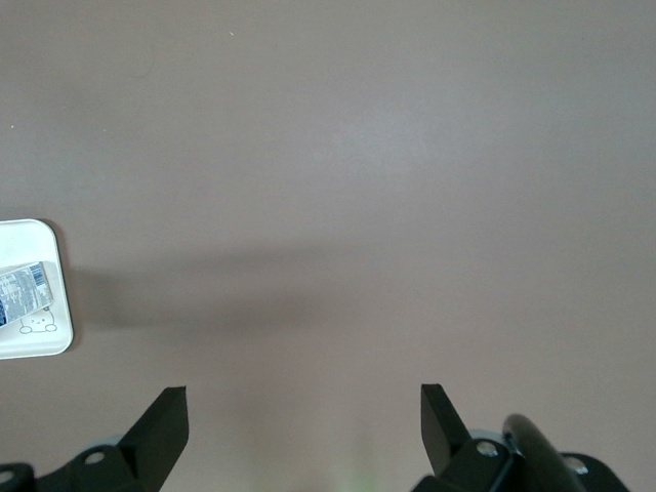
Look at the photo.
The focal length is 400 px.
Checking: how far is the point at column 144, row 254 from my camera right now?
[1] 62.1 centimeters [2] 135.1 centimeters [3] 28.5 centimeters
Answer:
1
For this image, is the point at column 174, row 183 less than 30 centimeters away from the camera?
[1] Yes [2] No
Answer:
2
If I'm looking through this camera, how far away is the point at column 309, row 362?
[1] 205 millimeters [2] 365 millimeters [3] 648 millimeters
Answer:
3
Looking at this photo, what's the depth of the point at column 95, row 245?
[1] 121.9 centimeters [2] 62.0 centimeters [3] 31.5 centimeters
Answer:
2
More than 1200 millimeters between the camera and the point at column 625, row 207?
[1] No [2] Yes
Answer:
1
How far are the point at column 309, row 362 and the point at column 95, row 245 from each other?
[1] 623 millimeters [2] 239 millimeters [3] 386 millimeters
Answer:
3
